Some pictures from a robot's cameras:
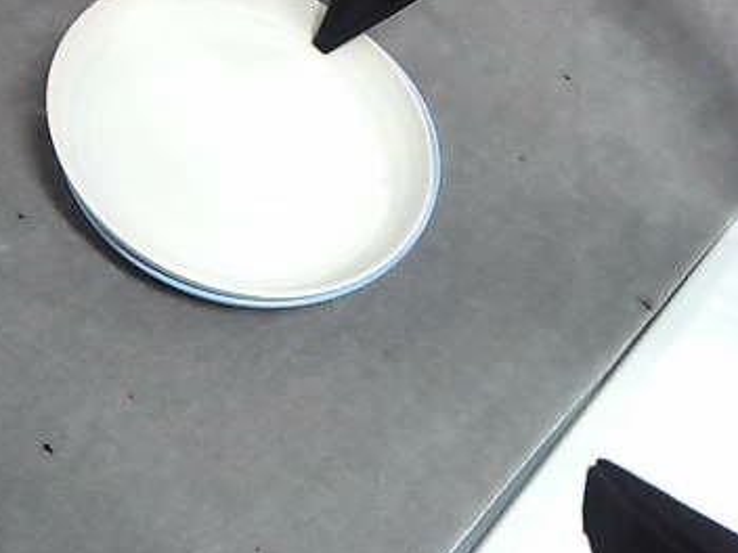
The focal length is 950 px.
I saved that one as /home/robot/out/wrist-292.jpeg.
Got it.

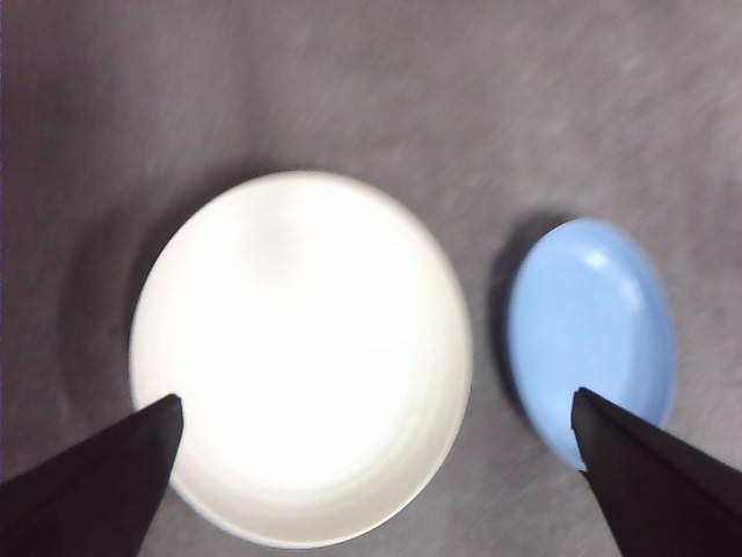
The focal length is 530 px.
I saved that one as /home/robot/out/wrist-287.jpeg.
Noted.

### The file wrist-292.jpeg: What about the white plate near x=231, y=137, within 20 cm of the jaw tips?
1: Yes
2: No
2

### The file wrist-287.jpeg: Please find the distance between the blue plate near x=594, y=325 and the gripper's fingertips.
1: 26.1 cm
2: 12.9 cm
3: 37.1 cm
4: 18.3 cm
3

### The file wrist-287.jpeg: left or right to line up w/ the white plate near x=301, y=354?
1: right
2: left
2

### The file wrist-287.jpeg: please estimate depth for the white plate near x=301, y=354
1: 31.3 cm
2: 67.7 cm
1

